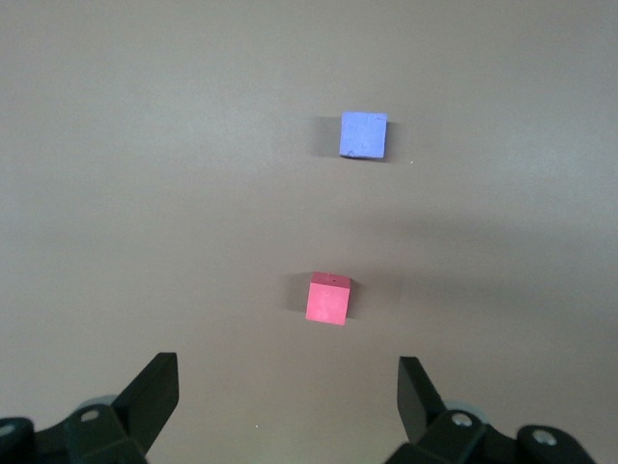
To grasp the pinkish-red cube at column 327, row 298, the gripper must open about 6 centimeters.
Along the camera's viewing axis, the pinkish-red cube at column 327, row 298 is 56 centimeters out.
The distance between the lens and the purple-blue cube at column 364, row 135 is 52 centimeters.
